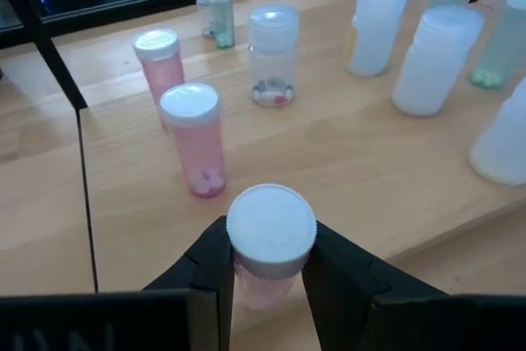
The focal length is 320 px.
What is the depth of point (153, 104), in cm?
24.7
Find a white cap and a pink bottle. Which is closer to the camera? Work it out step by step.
White cap: pixel (271, 220), depth ~ 9.1 cm
Pink bottle: pixel (191, 108), depth ~ 14.1 cm
Depths: 9.1 < 14.1
Answer: white cap
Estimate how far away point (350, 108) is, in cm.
22.8
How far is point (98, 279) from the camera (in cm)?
15.4
